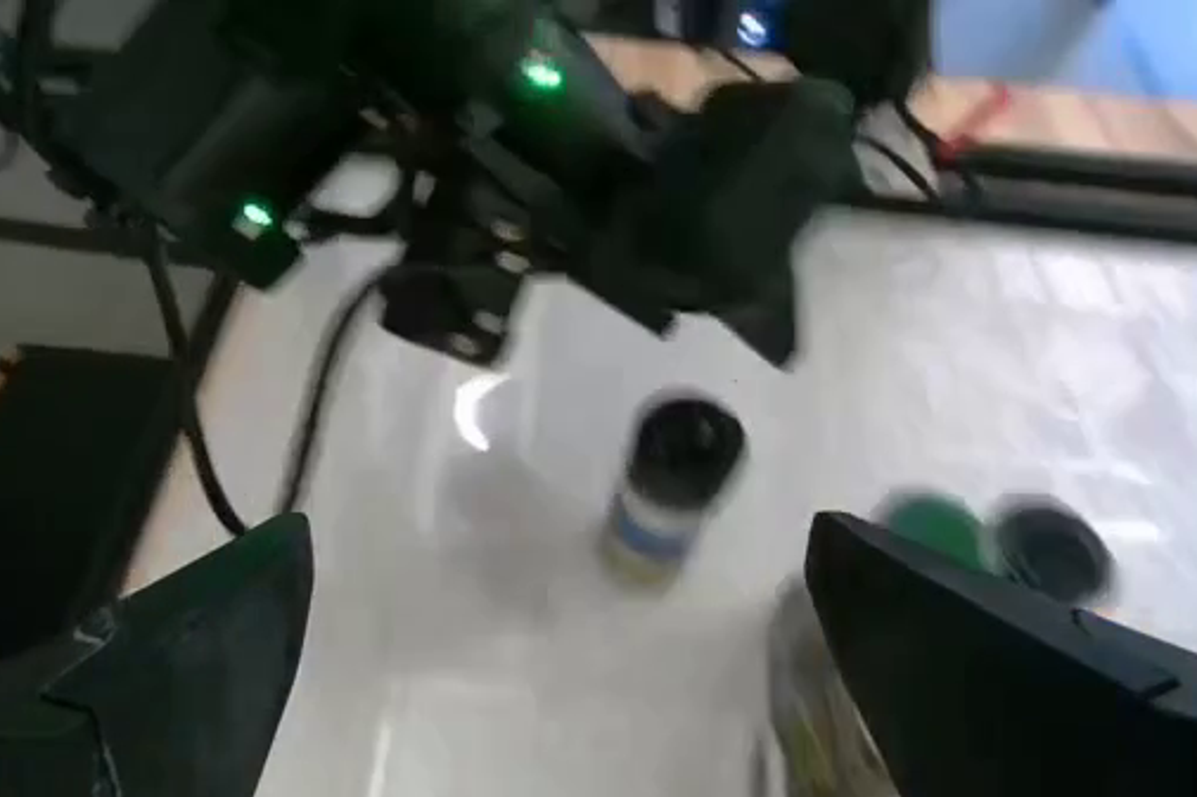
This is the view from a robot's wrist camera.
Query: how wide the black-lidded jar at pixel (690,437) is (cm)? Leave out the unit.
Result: 3.6
